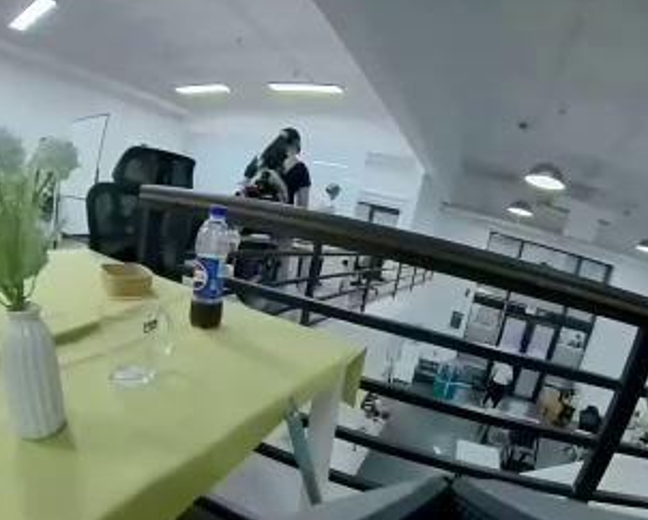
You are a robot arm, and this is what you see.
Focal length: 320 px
In camera coordinates, the point at [528, 364] has a depth of 0.62 meters.
Out of the point at [535, 39] and the point at [634, 149], the one further from the camera is the point at [634, 149].
The z-distance from the camera to the point at [640, 56] is 1.91 meters.
The point at [237, 160] lies at roughly 5.81 meters from the camera.
The point at [535, 387] is at a depth of 5.62 meters.
A straight line from the point at [634, 149] to the point at [535, 39] would be 2.10 meters long.
The straight-line distance between the point at [237, 160] and the point at [535, 387] is 7.48 meters.
Seen from the camera, the point at [528, 132] lies at a depth of 3.70 meters.
